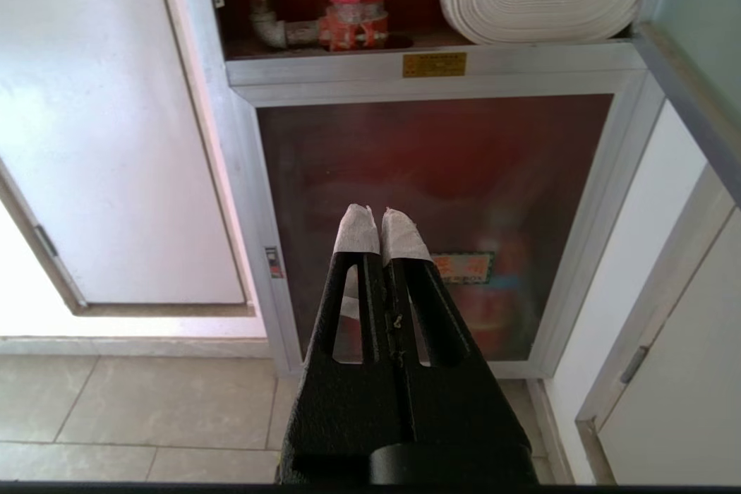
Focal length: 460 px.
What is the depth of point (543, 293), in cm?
93.9
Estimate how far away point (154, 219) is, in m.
1.16
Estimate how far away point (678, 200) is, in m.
0.62
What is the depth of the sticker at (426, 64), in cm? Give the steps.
Physical size ≈ 9.0 cm
Edge pixels: (403, 65), (465, 64)
Size in the image = √((465 - 403)² + (65 - 64)²) = 62 px
Distance = focal length × physical size / size in the image = 460 × 9.0 / 62 = 66.8 cm
